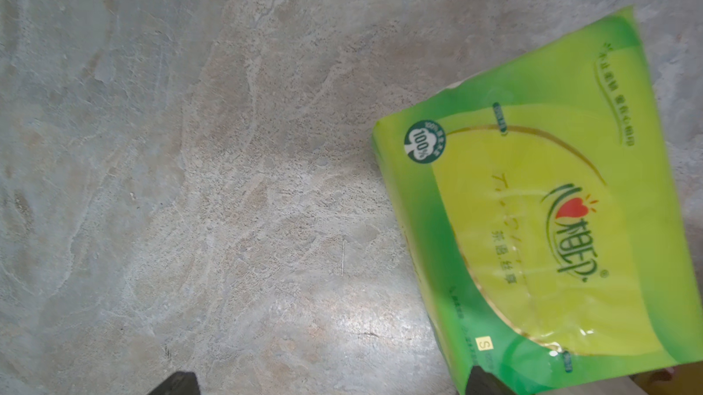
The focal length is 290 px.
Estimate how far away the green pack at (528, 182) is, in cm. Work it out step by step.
Actual span ≈ 12.4 cm
Opposite edges: (501, 66), (575, 384)
Span in the image = √((575 - 501)² + (384 - 66)²) = 326 px
Distance = focal length · actual span / span in the image = 290 · 12.4 / 326 = 11.0 cm
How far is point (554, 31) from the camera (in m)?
0.158
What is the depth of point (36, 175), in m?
0.215
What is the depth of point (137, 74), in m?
0.193
